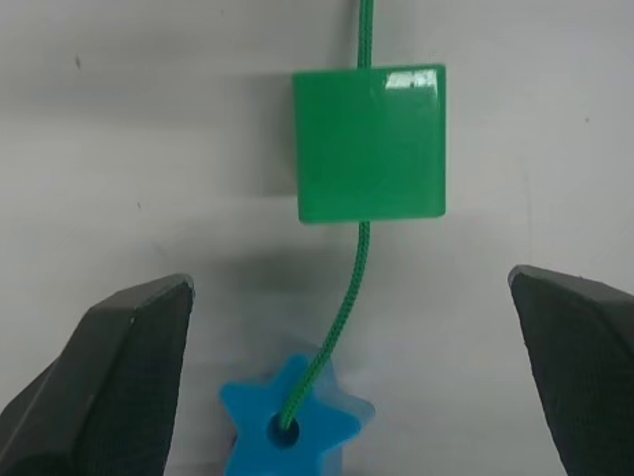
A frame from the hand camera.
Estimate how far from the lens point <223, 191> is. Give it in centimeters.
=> Around 13.1 centimeters.
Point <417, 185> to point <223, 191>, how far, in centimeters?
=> Around 5.0 centimeters.
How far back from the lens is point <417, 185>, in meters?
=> Around 0.103 meters.
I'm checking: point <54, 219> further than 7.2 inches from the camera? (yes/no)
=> No.
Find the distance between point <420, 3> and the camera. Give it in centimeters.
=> Around 11.9 centimeters.
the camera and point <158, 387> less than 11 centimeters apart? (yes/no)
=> Yes.
